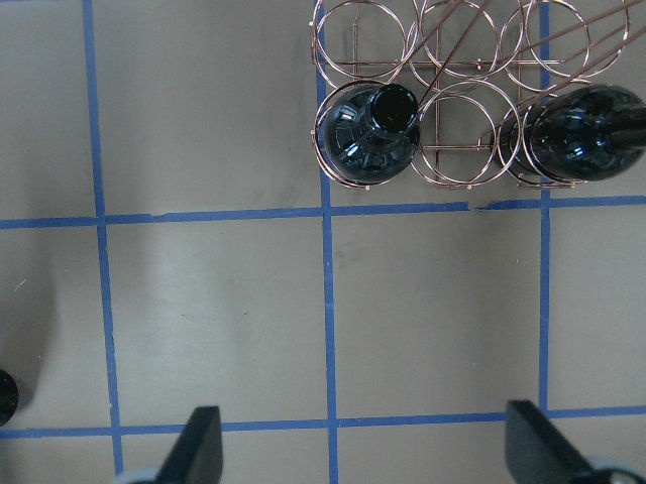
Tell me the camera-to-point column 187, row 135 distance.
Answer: The z-distance from the camera to point column 187, row 135 is 49.6 cm.
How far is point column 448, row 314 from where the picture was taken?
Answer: From where the picture was taken, point column 448, row 314 is about 51.6 cm away.
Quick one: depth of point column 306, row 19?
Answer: Seen from the camera, point column 306, row 19 lies at a depth of 48.6 cm.
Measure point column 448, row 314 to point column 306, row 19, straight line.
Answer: As the crow flies, point column 448, row 314 to point column 306, row 19 is 35.0 cm.
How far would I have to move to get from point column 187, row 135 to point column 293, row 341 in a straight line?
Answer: Taking depth into account, point column 187, row 135 and point column 293, row 341 are 25.1 cm apart.
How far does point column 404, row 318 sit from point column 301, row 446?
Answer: The real-world distance between point column 301, row 446 and point column 404, row 318 is approximately 18.7 cm.
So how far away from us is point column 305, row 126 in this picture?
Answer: From where the picture was taken, point column 305, row 126 is about 49.7 cm away.
